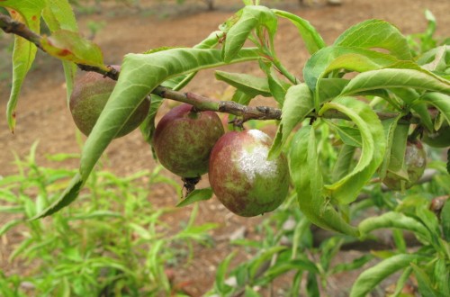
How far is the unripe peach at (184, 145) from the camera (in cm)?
40.3
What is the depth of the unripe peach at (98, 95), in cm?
38.0
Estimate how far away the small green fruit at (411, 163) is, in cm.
43.9
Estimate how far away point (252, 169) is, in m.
0.383
